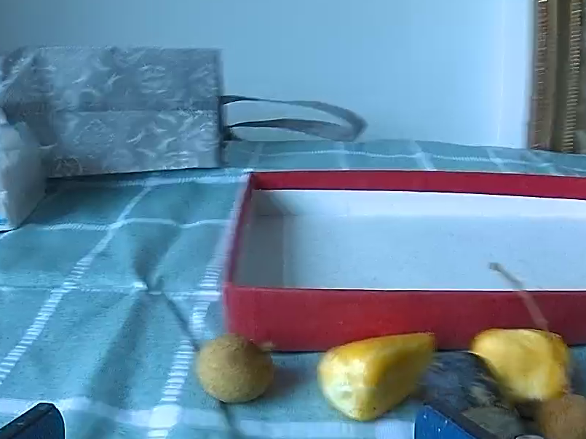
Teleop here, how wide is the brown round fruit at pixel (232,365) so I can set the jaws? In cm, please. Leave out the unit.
3.1
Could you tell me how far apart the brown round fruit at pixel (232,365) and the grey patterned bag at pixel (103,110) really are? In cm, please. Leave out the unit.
36.5
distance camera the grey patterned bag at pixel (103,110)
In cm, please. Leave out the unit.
49.4
